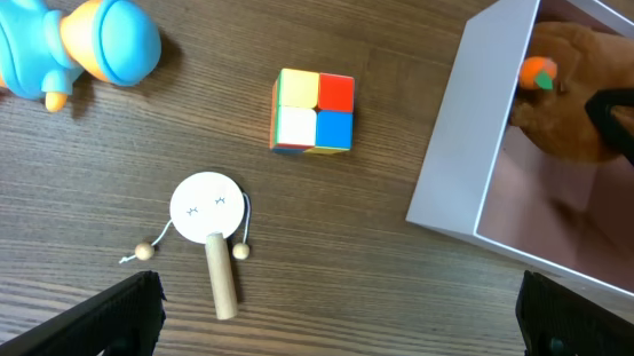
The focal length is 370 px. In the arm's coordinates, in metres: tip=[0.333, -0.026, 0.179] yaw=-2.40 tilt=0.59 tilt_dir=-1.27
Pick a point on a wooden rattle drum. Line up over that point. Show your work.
Wooden rattle drum: pixel (207, 199)
Where the gripper would land: (269, 221)
Offset right in the image ≈ -0.044 m
Offset up in the image ≈ 0.017 m
Image right, in the arm's axes = (cos(yaw), sin(yaw)) = (cos(-2.40), sin(-2.40)) = (-0.737, -0.675)
Image up, in the arm's axes = (-sin(yaw), cos(yaw)) = (0.675, -0.737)
Move = offset right * image right + offset up * image up = -0.044 * (-0.737, -0.675) + 0.017 * (0.675, -0.737) = (0.044, 0.017) m
New position = tip + move = (0.333, -0.026) + (0.044, 0.017) = (0.377, -0.009) m
Length of the move = sqrt(0.044^2 + 0.017^2) = 0.047 m
Lined up already (within 0.02 m)? 0.047 >= 0.02, so no
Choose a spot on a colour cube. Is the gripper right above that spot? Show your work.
Colour cube: pixel (311, 95)
Where the gripper would land: (269, 221)
Offset right in the image ≈ 0.022 m
Offset up in the image ≈ 0.086 m
Image right, in the arm's axes = (cos(yaw), sin(yaw)) = (cos(-2.40), sin(-2.40)) = (-0.737, -0.675)
Image up, in the arm's axes = (-sin(yaw), cos(yaw)) = (0.675, -0.737)
Move = offset right * image right + offset up * image up = 0.022 * (-0.737, -0.675) + 0.086 * (0.675, -0.737) = (0.042, -0.078) m
New position = tip + move = (0.333, -0.026) + (0.042, -0.078) = (0.375, -0.104) m
Length of the move = sqrt(0.042^2 + (-0.078)^2) = 0.089 m
Lined up (within 0.02 m)? 0.089 >= 0.02, so no
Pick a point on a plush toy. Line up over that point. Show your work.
Plush toy: pixel (604, 61)
Where the gripper would land: (269, 221)
Offset right in the image ≈ 0.197 m
Offset up in the image ≈ 0.107 m
Image right, in the arm's axes = (cos(yaw), sin(yaw)) = (cos(-2.40), sin(-2.40)) = (-0.737, -0.675)
Image up, in the arm's axes = (-sin(yaw), cos(yaw)) = (0.675, -0.737)
Move = offset right * image right + offset up * image up = 0.197 * (-0.737, -0.675) + 0.107 * (0.675, -0.737) = (-0.073, -0.212) m
New position = tip + move = (0.333, -0.026) + (-0.073, -0.212) = (0.260, -0.238) m
Length of the move = sqrt((-0.073)^2 + (-0.212)^2) = 0.224 m
Lined up already (within 0.02 m)? 0.224 >= 0.02, so no
